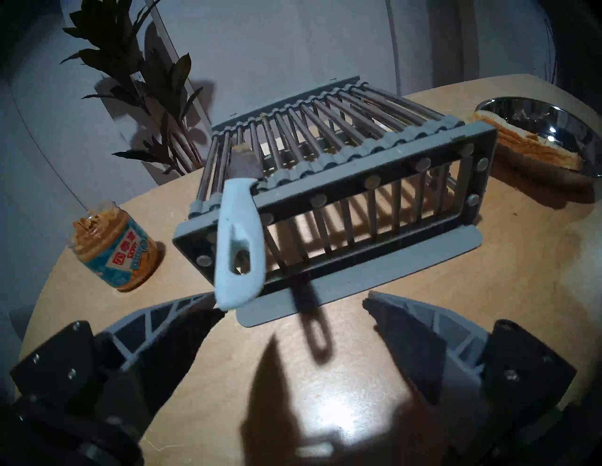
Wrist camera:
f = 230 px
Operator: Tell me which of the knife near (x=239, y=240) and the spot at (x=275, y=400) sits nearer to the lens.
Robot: knife near (x=239, y=240)
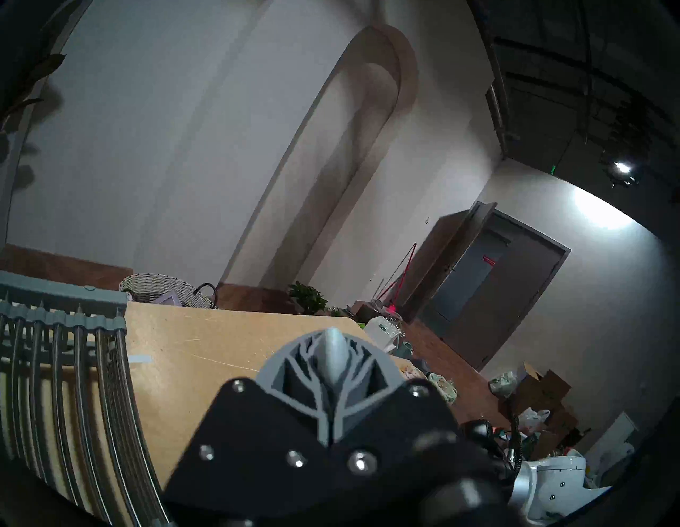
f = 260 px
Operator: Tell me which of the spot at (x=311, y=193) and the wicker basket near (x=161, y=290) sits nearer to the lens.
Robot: wicker basket near (x=161, y=290)
